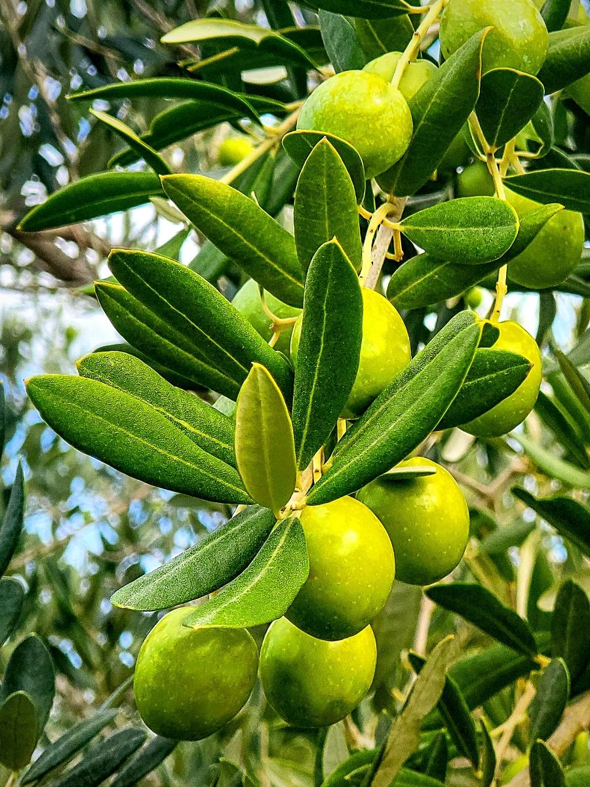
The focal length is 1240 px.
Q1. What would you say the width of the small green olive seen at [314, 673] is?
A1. 21 mm or so.

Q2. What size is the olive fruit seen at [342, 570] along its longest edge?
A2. Approximately 24 mm.

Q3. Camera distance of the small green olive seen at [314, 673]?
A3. It's roughly 231 mm from the lens.

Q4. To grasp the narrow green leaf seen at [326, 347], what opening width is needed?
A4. Around 10 mm, I'd say.

